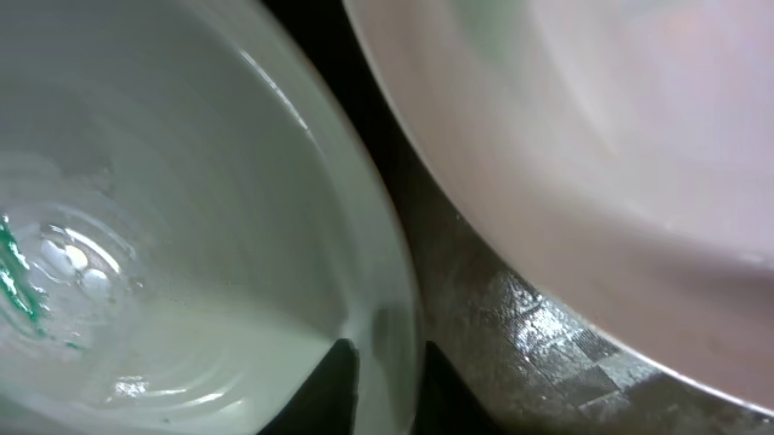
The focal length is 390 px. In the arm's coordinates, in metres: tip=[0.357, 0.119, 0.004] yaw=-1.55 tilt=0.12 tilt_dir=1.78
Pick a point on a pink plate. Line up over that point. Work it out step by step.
Pink plate: pixel (581, 156)
Where the gripper would land: (382, 359)
Offset right in the image: about 0.035 m
Offset up in the image: about 0.052 m
Image right, in the arm's axes = (cos(yaw), sin(yaw)) = (cos(-1.55), sin(-1.55)) = (0.021, -1.000)
Image up, in the arm's axes = (-sin(yaw), cos(yaw)) = (1.000, 0.021)
Move = offset right * image right + offset up * image up = 0.035 * (0.021, -1.000) + 0.052 * (1.000, 0.021) = (0.053, -0.034) m
Target = tip + move = (0.357, 0.119) + (0.053, -0.034) = (0.410, 0.085) m
Length of the move = sqrt(0.053^2 + (-0.034)^2) = 0.063 m
Lined up to begin with (within 0.02 m)? 0.063 >= 0.02, so no
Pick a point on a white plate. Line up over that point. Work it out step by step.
White plate: pixel (182, 218)
Where the gripper would land: (382, 359)
Offset right in the image: about -0.047 m
Offset up in the image: about 0.033 m
Image right, in the arm's axes = (cos(yaw), sin(yaw)) = (cos(-1.55), sin(-1.55)) = (0.021, -1.000)
Image up, in the arm's axes = (-sin(yaw), cos(yaw)) = (1.000, 0.021)
Move = offset right * image right + offset up * image up = -0.047 * (0.021, -1.000) + 0.033 * (1.000, 0.021) = (0.032, 0.048) m
Target = tip + move = (0.357, 0.119) + (0.032, 0.048) = (0.389, 0.167) m
Length of the move = sqrt(0.032^2 + 0.048^2) = 0.058 m
Lined up to begin with (within 0.02 m)? 0.058 >= 0.02, so no
